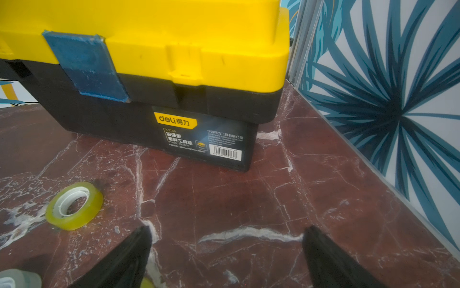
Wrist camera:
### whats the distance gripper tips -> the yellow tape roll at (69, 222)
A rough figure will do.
About 8 inches

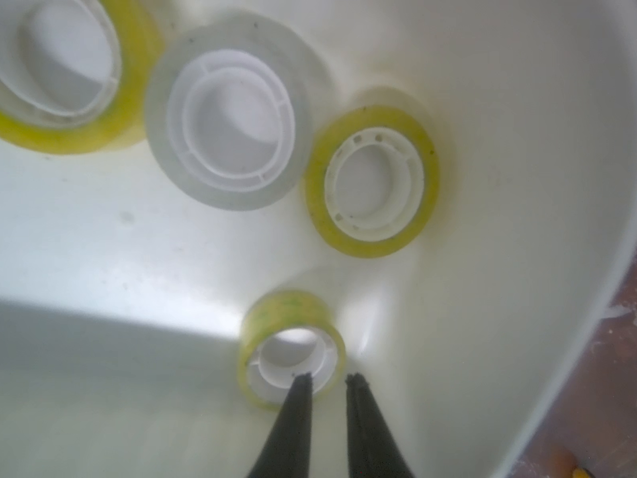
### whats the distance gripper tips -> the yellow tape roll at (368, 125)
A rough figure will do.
About 3 inches

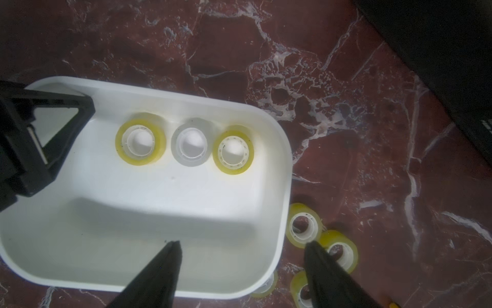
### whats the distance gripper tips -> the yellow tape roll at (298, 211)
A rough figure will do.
About 5 inches

